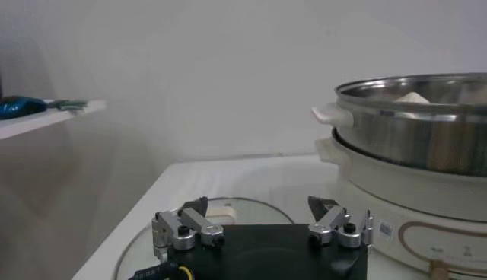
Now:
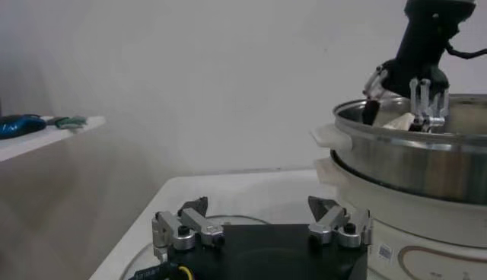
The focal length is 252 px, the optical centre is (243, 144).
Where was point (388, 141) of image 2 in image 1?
[391, 115]
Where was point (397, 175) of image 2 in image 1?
[399, 149]
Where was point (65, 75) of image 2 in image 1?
[65, 60]
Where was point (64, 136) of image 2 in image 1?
[65, 117]
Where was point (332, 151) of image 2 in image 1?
[334, 129]
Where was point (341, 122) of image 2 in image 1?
[343, 99]
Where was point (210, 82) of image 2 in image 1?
[211, 66]
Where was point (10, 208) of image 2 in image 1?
[14, 193]
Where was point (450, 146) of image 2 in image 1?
[455, 116]
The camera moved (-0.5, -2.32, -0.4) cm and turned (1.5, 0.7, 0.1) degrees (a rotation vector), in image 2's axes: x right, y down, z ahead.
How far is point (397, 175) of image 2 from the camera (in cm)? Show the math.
Same point in image 1: (399, 149)
Lens distortion: small
With the camera's turn undone = (399, 149) rotated by (-1.5, -0.7, -0.1) degrees = (395, 155)
Shift in y = 155 - 175 = -20 px
Pixels from centre = 155 - 144 = 11 px
Depth = (focal length * move down - pixels from centre * move ahead) / shift = (252 * (-2.32) - 11 * (-0.4)) / (-20) = (-584.64 - (-4.4)) / (-20) = -580.24 / (-20) = 29.0 cm
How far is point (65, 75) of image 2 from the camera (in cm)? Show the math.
Same point in image 1: (65, 60)
Lens distortion: small
With the camera's turn undone = (65, 60) rotated by (-1.5, -0.7, -0.1) degrees = (62, 67)
Shift in y = 67 - 75 = -8 px, too small to triangulate
Estimated depth: about 70.3 cm
